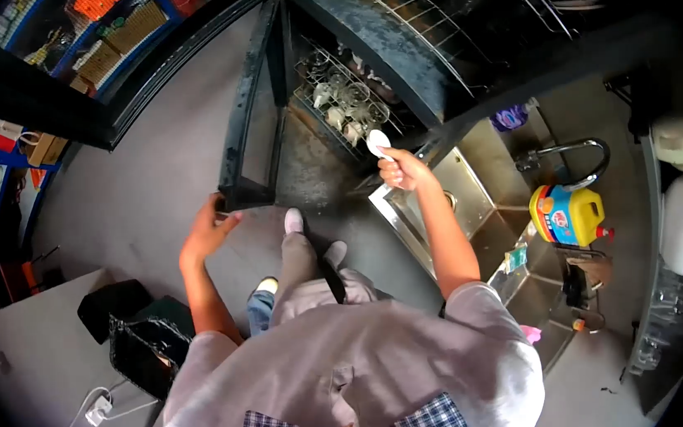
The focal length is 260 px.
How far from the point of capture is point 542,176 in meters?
0.672

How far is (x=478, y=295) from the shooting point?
1.090 feet

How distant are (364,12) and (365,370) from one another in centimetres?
63.5

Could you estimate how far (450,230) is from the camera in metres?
0.436

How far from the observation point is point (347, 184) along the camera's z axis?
4.427 ft

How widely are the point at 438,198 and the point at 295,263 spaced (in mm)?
553

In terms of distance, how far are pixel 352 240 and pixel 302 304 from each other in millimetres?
880

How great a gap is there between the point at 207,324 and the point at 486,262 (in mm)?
841

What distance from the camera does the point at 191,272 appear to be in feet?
1.183

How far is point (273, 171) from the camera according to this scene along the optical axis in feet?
4.001

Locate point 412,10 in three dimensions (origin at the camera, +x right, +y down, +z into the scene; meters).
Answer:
(0.176, -0.487, 0.452)

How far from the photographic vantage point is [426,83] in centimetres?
45.0

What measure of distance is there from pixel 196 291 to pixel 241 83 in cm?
40.0

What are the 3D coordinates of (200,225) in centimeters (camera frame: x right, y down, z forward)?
(-24.2, 2.3, 39.1)

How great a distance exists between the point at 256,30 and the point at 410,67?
13.56 inches

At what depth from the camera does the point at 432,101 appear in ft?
1.480

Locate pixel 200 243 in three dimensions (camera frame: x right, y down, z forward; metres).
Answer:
(-0.233, 0.052, 0.375)

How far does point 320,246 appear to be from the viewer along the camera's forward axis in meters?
1.385
